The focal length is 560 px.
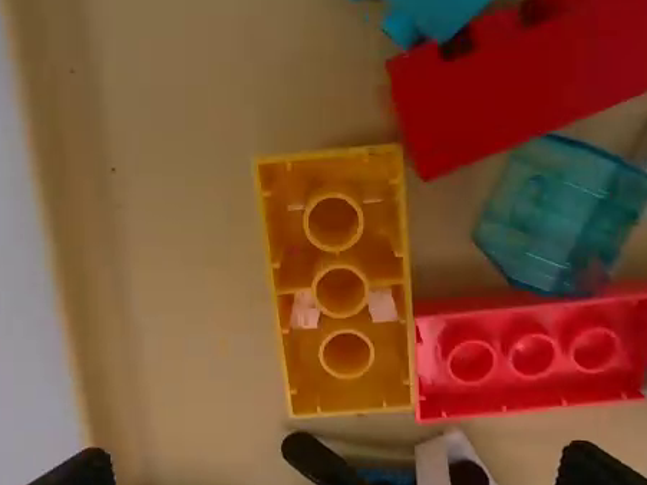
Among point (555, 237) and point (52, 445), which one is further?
point (52, 445)

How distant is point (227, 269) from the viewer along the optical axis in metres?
0.16

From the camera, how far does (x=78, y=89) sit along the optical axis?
14.7cm

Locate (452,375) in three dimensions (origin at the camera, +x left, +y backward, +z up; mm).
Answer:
(-35, -148, -36)

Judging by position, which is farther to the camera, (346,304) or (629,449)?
(629,449)

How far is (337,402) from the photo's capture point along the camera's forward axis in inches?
5.72

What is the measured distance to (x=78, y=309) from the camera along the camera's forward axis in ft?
0.53

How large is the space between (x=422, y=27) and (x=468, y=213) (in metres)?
0.05

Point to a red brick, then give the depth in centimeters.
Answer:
(538,356), 15.0 centimeters

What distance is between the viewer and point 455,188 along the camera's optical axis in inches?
5.96

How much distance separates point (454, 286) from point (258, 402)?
6.9 cm

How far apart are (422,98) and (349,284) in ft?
0.16

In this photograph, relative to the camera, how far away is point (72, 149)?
151mm

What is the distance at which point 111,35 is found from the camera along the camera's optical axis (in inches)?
5.63

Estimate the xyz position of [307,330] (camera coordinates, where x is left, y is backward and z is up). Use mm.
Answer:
(4, -143, -23)

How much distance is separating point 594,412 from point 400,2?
13.7cm

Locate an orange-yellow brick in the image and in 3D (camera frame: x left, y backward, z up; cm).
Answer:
[388, 270], at (-1.6, -13.5, -0.7)

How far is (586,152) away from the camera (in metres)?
0.13
